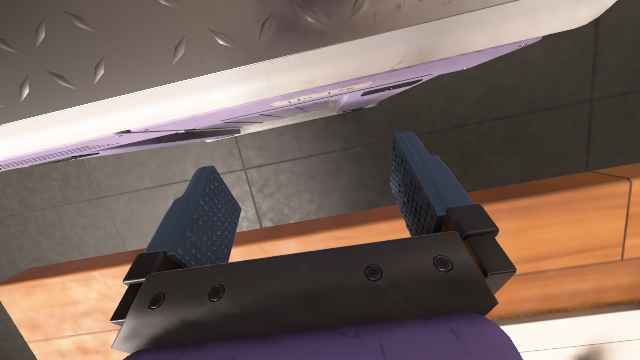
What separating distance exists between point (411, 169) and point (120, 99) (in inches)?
7.32

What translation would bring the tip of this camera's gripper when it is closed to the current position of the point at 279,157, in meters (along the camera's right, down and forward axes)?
(-0.192, -0.108, 0.989)

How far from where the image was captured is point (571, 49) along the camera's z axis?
3.124ft

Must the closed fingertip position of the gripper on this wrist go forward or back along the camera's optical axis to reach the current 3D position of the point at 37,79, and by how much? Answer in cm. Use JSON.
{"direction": "forward", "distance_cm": 1.8}

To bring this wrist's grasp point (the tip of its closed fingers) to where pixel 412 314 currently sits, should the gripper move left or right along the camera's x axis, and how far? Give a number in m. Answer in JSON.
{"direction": "right", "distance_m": 0.028}

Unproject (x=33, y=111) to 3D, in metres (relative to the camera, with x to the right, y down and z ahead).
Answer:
(-0.195, -0.047, 0.155)

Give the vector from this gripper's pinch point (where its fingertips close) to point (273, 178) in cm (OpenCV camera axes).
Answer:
(-22.7, -0.5, 101.6)

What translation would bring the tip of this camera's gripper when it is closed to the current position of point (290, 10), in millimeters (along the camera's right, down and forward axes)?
(-10, -97, 2)

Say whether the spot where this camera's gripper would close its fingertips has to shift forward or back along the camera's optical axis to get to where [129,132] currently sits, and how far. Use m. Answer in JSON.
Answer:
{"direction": "forward", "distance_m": 0.060}

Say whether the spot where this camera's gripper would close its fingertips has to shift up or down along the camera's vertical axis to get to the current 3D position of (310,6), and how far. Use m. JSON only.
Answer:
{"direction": "up", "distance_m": 0.098}

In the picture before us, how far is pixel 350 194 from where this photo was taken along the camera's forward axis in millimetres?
1149

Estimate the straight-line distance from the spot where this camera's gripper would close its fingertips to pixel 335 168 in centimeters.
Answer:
99.4

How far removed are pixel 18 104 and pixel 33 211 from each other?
1776 millimetres

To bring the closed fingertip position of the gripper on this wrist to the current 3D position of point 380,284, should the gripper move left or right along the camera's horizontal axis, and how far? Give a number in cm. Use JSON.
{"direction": "right", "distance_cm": 2.2}

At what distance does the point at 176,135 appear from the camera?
20.69 inches

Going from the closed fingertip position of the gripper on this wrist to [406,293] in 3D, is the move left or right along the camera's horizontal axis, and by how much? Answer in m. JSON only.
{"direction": "right", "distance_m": 0.028}

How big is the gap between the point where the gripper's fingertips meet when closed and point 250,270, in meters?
0.072

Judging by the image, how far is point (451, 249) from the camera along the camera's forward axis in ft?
0.199

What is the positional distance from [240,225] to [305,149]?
21.30 inches

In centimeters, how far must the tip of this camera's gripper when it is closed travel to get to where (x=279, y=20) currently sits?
9.4
